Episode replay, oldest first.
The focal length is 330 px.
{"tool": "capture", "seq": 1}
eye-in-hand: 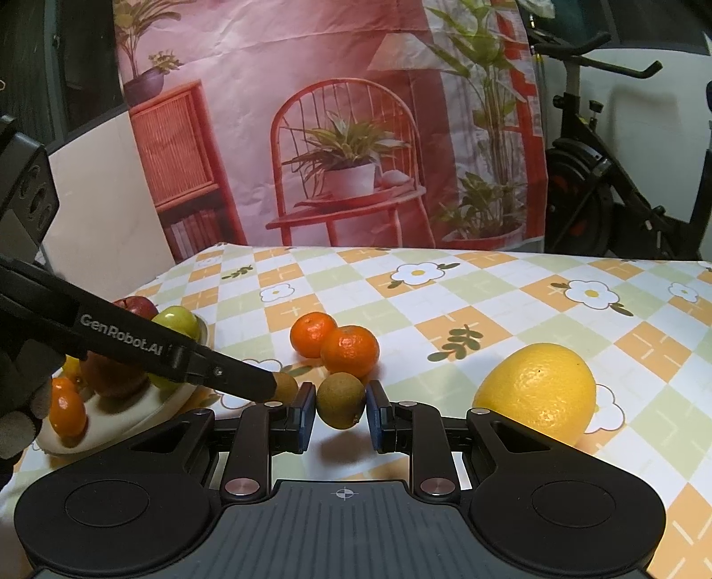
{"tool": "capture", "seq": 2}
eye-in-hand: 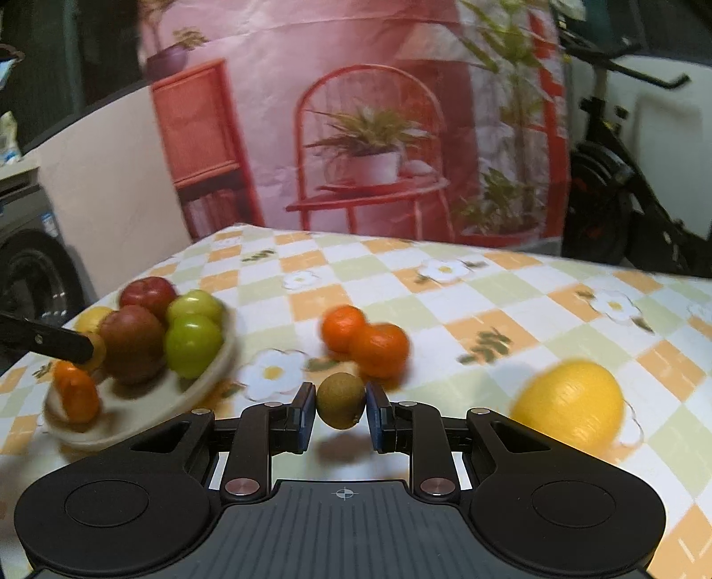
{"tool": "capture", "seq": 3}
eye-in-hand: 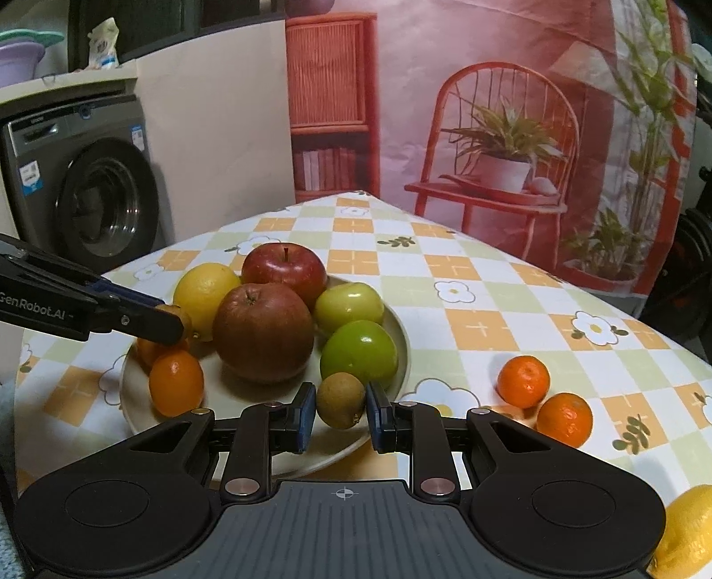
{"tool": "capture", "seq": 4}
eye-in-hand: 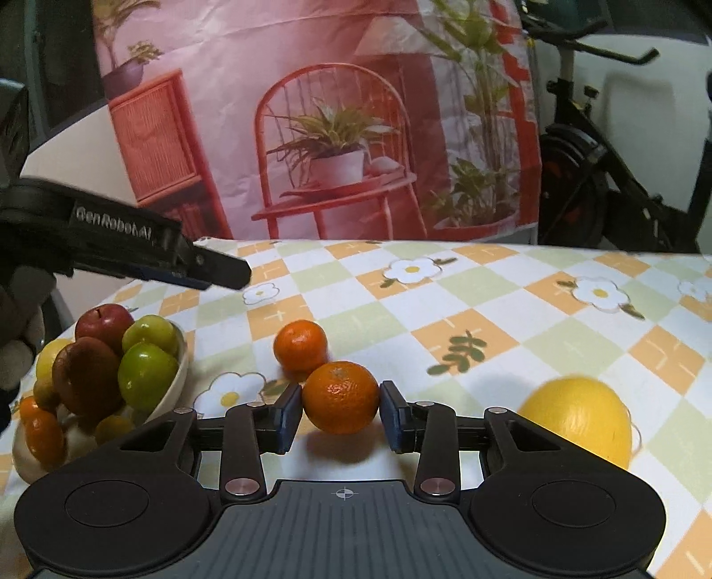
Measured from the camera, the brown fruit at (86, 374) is 7.2 in away.
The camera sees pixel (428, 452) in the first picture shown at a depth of 2.8 in.
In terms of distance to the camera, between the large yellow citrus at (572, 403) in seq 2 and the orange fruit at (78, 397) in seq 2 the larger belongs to the orange fruit.
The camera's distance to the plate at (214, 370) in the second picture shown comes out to 8.3 in.
